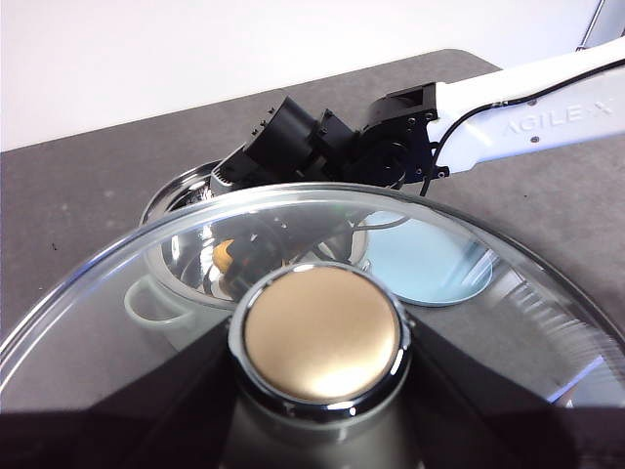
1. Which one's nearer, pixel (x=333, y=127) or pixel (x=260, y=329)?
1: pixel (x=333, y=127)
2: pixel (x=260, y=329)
2
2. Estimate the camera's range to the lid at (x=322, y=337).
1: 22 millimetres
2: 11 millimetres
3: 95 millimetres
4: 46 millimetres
3
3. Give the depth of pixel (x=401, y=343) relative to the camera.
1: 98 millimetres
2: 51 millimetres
1
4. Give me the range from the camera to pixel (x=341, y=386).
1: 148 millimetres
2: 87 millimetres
2
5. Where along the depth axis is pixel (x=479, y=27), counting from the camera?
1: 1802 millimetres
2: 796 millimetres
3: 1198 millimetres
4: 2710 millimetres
3
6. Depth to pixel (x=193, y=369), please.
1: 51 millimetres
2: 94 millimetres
2
